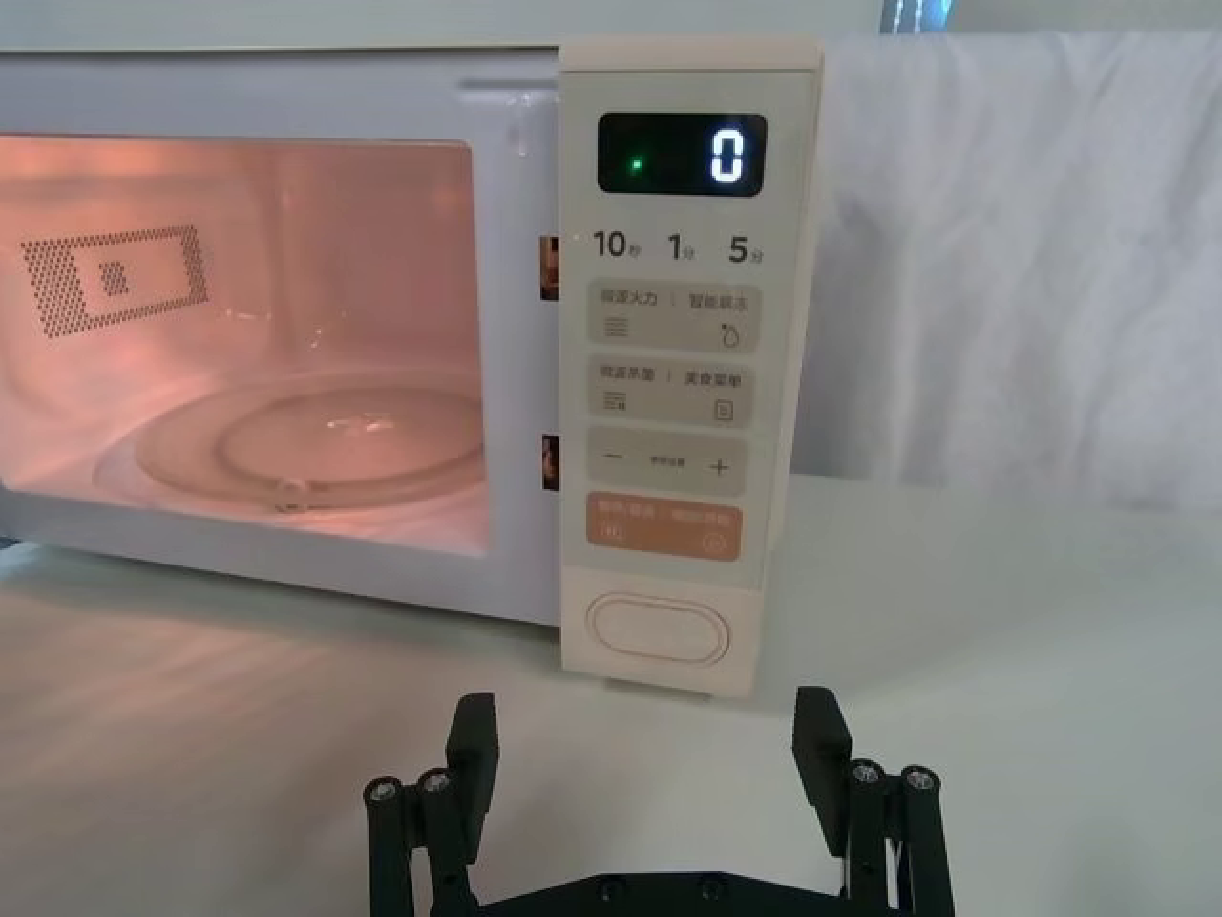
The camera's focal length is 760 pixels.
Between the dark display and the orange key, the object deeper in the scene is the orange key.
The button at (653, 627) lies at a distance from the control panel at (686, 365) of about 4.3 inches.
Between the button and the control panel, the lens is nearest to the control panel.
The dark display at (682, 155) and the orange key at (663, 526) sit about 5.1 inches from each other.
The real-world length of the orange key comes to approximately 2.3 inches.
